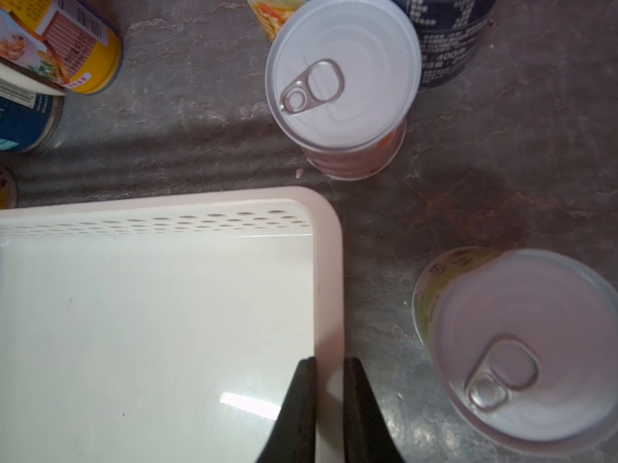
The camera is separated from point column 60, row 257 by 9.3 inches.
The distance of point column 60, row 257 from point column 554, row 266 is about 13.2 inches.
Point column 116, row 18 lies at a distance from point column 112, row 141 of about 4.1 inches.
Relative to the camera, point column 116, row 18 sits at a depth of 9.5 inches.
Measured from the camera, point column 123, row 252 is 8.6 inches away.
Along the camera's viewing axis, point column 462, row 297 is 4.1 inches out.
The distance between the camera and point column 112, row 141 comes out to 9.3 inches.
Straight-line distance, point column 462, row 297 to point column 476, row 152: 4.1 inches.
